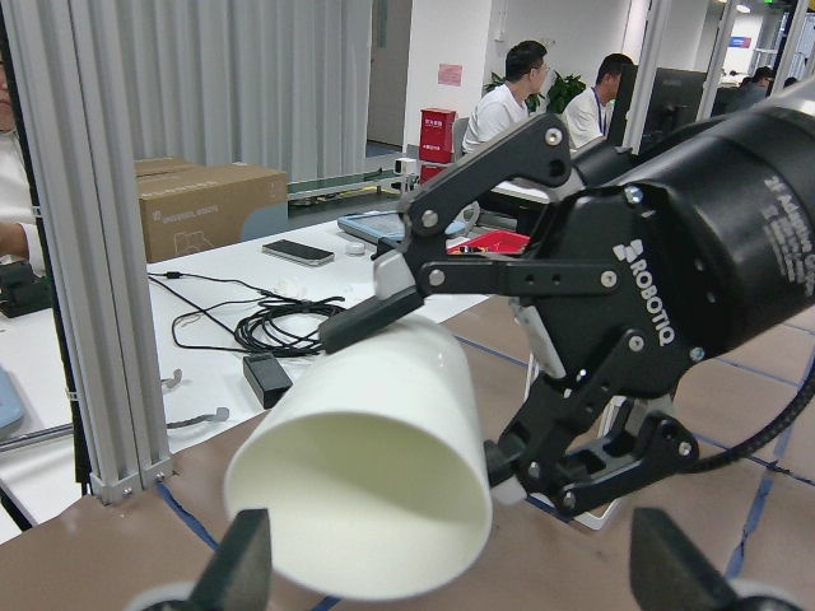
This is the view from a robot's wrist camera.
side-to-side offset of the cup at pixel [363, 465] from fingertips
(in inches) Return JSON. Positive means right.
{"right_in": -1.2}
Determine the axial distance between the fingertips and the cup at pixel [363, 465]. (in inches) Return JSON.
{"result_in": 2.4}
